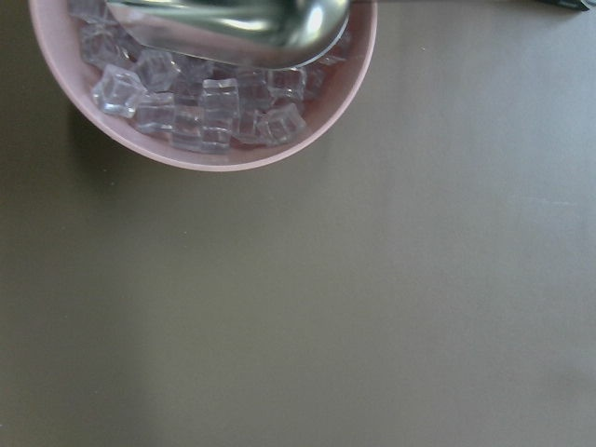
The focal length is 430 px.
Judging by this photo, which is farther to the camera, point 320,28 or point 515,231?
point 515,231

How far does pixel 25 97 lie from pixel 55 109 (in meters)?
0.022

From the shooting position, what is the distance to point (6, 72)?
1.028 feet

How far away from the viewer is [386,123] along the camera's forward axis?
37.4 centimetres

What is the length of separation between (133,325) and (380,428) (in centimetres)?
23.5

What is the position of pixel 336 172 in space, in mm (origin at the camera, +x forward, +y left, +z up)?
(368, -32, 42)

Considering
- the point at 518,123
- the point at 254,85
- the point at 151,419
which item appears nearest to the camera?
the point at 254,85

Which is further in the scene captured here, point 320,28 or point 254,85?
point 254,85

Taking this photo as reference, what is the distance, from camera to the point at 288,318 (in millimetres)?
366

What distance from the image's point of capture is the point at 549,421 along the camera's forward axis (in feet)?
1.394

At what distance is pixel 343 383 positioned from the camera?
0.379m

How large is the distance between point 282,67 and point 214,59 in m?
0.043

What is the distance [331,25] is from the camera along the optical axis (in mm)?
256

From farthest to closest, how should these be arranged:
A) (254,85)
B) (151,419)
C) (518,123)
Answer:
1. (518,123)
2. (151,419)
3. (254,85)

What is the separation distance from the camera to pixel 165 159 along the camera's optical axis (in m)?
0.254

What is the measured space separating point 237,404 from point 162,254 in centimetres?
14.1

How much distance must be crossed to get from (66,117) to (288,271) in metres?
0.209

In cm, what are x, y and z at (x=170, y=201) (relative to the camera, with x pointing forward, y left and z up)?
(34.2, 10.2, 1.6)

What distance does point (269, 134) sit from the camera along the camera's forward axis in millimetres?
296

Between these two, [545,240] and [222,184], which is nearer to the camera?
[222,184]

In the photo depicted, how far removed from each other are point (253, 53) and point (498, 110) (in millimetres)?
250

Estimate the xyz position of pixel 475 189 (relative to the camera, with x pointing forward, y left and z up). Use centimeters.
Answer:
(39.5, -16.1, 3.0)

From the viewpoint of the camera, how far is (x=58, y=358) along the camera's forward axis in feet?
1.086
